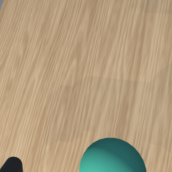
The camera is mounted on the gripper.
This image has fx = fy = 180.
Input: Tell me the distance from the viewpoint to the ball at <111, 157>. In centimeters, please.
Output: I'd say 9.7 centimeters.
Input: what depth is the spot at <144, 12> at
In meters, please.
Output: It's 0.152 meters away.
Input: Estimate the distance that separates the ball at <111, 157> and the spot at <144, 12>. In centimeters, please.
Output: It comes to 11.8 centimeters.
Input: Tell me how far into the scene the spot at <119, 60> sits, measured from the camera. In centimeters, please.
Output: It's roughly 14.8 centimeters from the lens.
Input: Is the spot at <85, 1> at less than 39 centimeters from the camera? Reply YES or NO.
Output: YES
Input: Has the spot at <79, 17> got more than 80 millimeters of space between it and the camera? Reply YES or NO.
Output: YES
